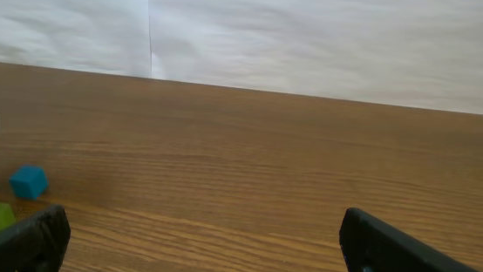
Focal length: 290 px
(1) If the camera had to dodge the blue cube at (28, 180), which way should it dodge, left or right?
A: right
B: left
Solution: A
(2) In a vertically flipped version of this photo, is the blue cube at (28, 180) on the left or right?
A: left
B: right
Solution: A
